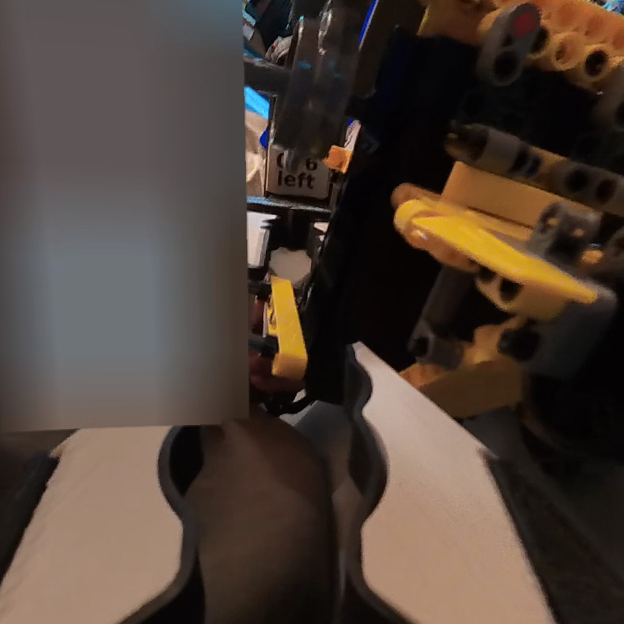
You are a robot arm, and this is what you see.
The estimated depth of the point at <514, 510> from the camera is 8.1 centimeters.
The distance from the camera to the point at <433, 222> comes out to 11.1 centimeters.
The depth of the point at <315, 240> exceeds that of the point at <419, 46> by 11.5 centimeters.
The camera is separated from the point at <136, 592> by 6.3 centimeters.
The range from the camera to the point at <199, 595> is 7.0 centimeters.
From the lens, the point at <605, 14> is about 13.4 centimeters away.
